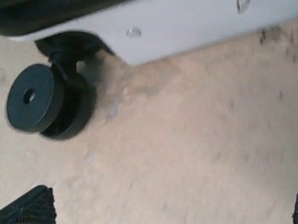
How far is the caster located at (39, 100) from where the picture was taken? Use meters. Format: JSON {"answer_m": 0.262}
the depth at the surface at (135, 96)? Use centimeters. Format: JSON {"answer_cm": 28.4}
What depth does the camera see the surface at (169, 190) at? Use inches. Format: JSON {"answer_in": 9.6}
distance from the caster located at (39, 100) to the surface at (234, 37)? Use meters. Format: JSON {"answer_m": 0.164}
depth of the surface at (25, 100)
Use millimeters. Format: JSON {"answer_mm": 273}
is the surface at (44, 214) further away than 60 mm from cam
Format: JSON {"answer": true}
